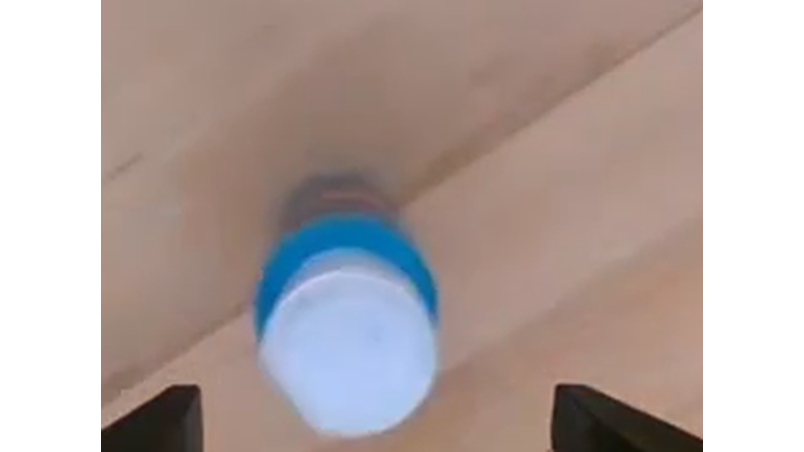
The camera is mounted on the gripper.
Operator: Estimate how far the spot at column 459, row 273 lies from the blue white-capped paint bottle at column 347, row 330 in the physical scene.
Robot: ~105 millimetres.
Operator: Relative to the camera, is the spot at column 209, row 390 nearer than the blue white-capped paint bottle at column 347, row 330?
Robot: No.
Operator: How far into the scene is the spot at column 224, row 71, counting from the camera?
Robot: ~208 millimetres.
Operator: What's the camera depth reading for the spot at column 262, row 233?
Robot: ~217 millimetres.
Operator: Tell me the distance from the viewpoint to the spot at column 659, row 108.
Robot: ~222 millimetres.
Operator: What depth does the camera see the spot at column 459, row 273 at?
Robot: ~224 millimetres.
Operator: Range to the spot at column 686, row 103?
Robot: ~222 millimetres.
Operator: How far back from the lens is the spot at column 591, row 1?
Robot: ~215 millimetres.
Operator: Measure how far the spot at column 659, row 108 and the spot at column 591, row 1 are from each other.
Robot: ~33 millimetres.
